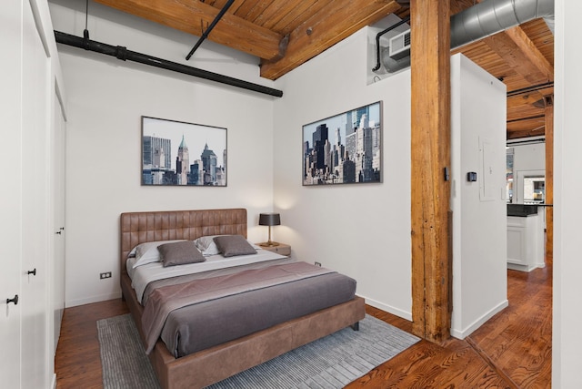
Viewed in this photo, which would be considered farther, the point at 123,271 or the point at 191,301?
the point at 123,271

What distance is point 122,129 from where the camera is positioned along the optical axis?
12.3ft

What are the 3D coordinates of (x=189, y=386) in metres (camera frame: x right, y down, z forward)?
(-0.64, 1.20, 1.82)

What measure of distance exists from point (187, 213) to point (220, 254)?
0.85 m

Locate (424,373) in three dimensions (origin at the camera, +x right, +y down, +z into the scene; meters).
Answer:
(1.00, 1.35, 2.18)

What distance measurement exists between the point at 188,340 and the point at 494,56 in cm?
547

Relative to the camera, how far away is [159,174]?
13.1 ft

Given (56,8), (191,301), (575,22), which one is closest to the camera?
(575,22)

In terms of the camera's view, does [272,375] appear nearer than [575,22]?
No

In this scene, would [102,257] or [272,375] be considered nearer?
[272,375]

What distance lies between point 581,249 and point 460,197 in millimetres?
2160

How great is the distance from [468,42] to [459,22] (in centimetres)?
22

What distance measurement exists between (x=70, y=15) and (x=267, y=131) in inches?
116

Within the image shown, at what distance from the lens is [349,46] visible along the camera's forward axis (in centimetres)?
367

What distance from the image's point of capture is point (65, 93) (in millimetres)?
3172

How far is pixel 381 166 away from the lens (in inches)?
130

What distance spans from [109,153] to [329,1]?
3310 millimetres

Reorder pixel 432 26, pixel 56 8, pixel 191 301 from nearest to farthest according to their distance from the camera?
1. pixel 191 301
2. pixel 432 26
3. pixel 56 8

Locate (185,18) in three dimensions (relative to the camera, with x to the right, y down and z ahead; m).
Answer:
(-1.26, -2.11, 3.49)

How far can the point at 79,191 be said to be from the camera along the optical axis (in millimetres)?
3479

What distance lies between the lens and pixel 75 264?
136 inches

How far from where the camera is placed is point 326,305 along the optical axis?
8.45 ft

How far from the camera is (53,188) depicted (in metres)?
2.02
